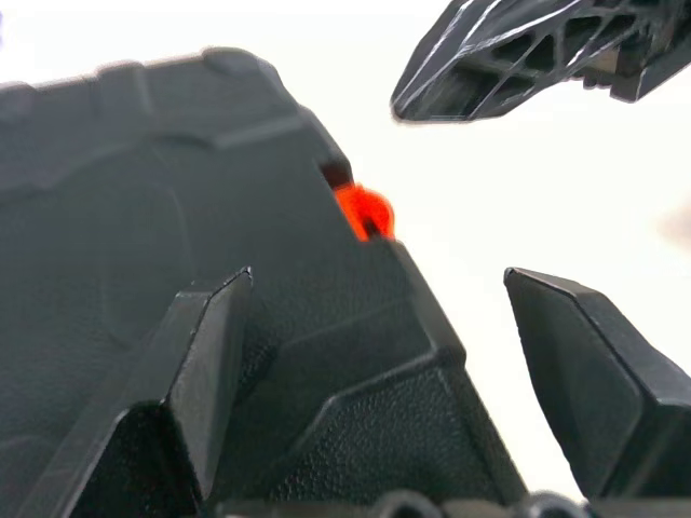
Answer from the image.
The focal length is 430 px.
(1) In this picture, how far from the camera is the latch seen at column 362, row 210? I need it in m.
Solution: Roughly 0.138 metres
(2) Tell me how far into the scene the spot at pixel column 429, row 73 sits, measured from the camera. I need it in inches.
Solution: Roughly 3.7 inches
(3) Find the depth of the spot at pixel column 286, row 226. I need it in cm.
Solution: Roughly 13.2 centimetres
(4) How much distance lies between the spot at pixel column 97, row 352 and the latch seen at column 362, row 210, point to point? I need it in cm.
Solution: Roughly 8.5 centimetres
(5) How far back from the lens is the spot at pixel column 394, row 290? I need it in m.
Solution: Roughly 0.116 metres
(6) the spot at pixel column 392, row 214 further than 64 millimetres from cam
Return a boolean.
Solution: True
